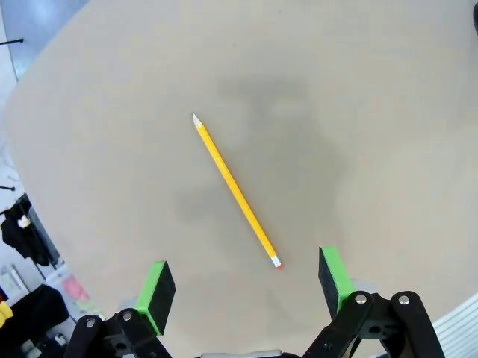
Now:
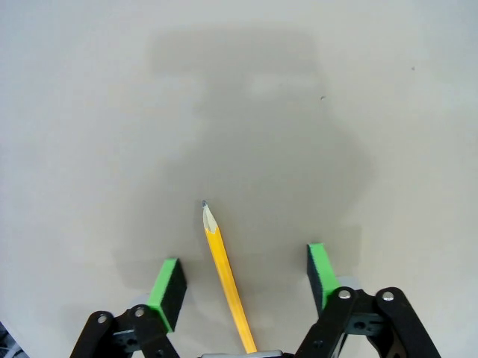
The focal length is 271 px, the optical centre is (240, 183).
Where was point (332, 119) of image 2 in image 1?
[242, 53]
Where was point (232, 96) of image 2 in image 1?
[192, 61]
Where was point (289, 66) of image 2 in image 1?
[213, 38]
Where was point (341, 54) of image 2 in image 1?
[236, 23]
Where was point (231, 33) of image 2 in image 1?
[184, 35]
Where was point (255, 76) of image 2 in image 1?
[200, 48]
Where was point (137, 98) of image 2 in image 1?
[151, 76]
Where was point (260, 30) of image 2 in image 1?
[196, 29]
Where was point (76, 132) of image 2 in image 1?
[125, 102]
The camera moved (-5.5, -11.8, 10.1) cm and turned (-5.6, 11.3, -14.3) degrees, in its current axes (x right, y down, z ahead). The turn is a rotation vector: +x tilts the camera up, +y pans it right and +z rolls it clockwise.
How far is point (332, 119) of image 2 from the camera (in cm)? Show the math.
In image 1: (242, 53)
Lens distortion: too large to triangulate
Depth by eye ≈ 12.5 cm
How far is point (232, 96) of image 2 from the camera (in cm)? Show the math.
In image 1: (192, 61)
Lens distortion: too large to triangulate
Depth by eye ≈ 12.2 cm
